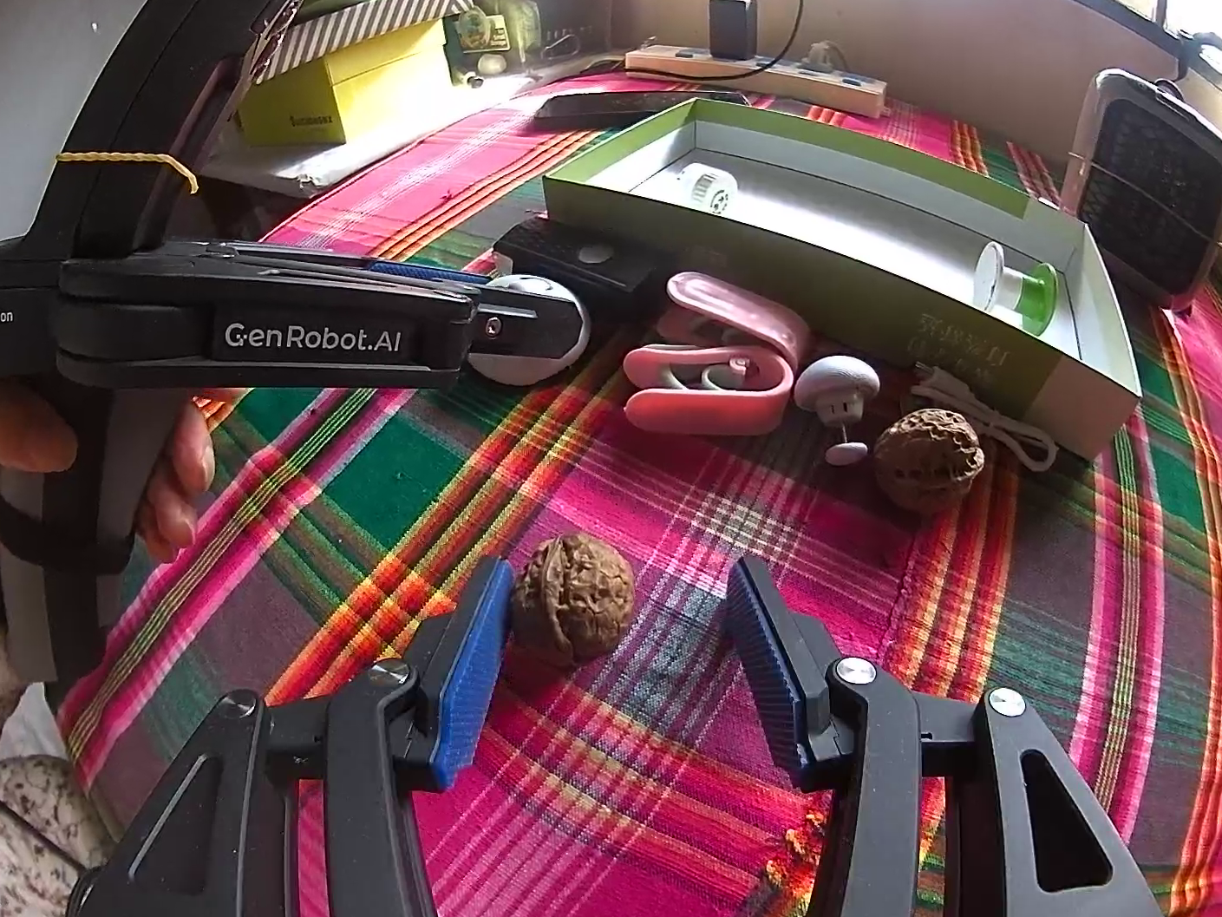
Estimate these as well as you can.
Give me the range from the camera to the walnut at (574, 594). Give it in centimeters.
The depth is 10.4 centimeters.
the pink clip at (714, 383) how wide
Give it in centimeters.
About 4.3 centimeters, judging by the image.
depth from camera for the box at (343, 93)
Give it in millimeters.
365 millimeters from the camera.
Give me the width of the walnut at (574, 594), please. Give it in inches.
Maybe 1.0 inches.
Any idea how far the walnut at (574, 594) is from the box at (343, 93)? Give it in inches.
~19.4 inches
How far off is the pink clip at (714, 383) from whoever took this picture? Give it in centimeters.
Approximately 15.3 centimeters.
